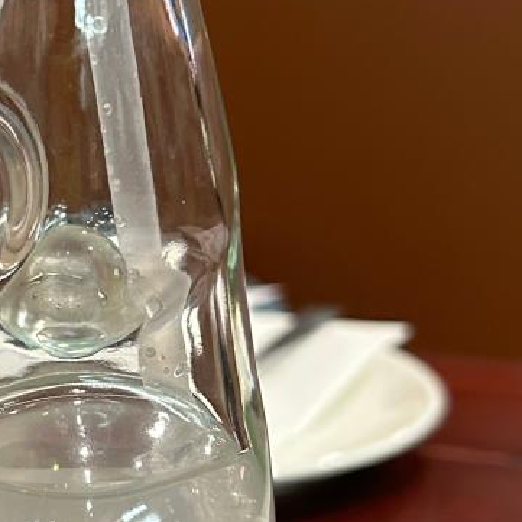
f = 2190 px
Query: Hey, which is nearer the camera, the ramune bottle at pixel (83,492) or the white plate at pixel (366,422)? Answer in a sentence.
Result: I'd say the ramune bottle.
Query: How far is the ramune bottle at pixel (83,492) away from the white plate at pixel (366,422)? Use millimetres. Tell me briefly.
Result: Estimated: 275 mm.
